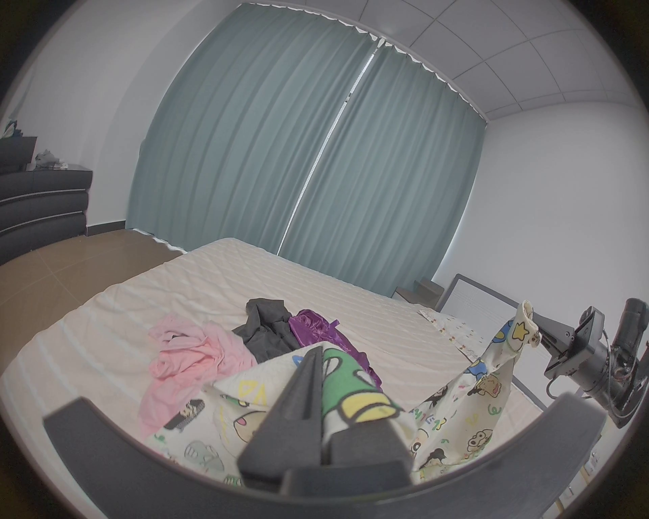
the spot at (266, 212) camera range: 1.35 meters
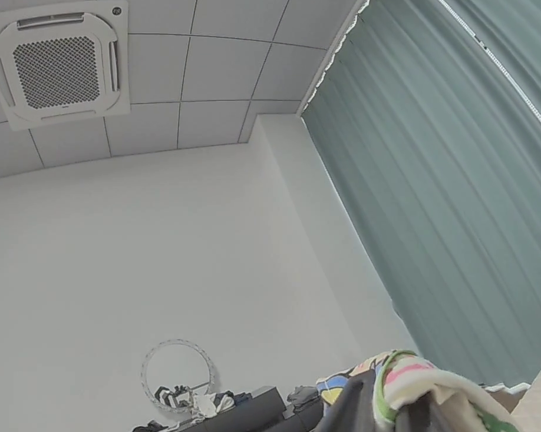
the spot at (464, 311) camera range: 1.61 meters
